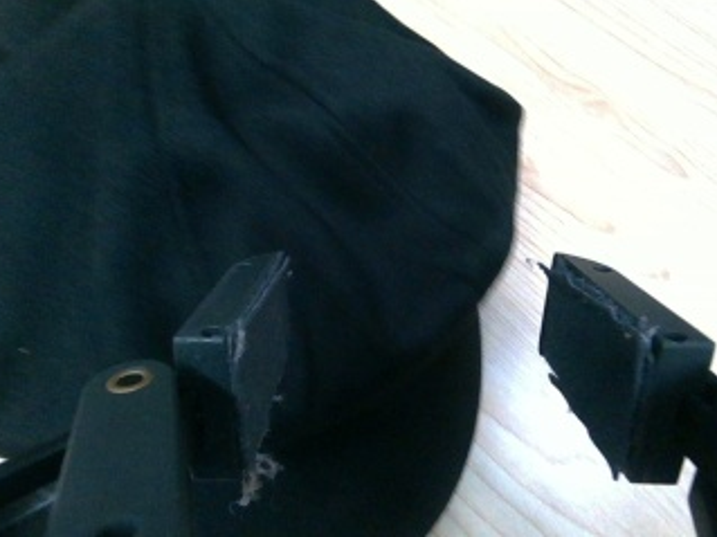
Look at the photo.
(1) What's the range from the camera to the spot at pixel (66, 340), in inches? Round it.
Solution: approx. 7 in
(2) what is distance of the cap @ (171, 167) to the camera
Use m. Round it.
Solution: approx. 0.20 m
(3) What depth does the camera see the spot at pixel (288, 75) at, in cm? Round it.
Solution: approx. 22 cm
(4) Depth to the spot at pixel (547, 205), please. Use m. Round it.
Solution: approx. 0.24 m
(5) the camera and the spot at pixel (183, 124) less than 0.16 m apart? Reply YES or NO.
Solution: NO
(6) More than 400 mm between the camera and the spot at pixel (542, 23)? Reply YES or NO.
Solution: NO
